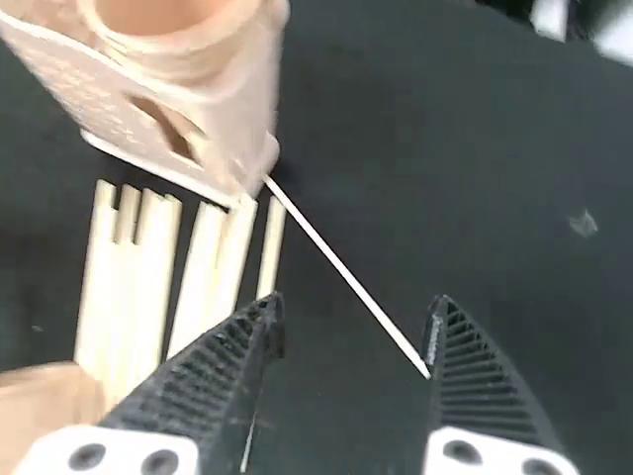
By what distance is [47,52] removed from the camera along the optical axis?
0.225 metres

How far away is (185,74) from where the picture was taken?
21.0 centimetres

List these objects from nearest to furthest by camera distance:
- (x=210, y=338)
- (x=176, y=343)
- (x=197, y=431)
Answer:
(x=197, y=431) < (x=210, y=338) < (x=176, y=343)

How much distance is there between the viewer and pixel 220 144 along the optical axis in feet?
0.865

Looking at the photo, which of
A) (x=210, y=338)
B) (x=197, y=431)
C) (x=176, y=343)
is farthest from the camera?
(x=176, y=343)

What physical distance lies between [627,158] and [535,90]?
0.092 m

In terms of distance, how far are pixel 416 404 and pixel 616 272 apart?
0.187 m

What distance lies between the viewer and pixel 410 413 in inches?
12.62

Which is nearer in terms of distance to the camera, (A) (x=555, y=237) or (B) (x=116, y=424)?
(B) (x=116, y=424)

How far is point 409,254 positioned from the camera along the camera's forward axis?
0.342m

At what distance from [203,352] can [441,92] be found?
329 mm

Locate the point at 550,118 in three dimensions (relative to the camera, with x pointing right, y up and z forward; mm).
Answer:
(196, 92, 370)

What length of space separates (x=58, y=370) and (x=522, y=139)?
38.1 centimetres

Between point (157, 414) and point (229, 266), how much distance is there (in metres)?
0.249

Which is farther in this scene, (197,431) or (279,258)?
(279,258)

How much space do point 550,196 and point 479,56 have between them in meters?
0.129

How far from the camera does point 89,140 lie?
0.342m

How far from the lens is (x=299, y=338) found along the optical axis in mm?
325

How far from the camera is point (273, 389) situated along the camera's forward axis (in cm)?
31.8

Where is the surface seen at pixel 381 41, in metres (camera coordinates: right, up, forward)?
(0.059, 0.158, 0.375)

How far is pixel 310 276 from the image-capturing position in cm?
33.4

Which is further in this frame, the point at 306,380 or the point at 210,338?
the point at 306,380

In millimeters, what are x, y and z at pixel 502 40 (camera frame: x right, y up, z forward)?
(162, 161, 381)
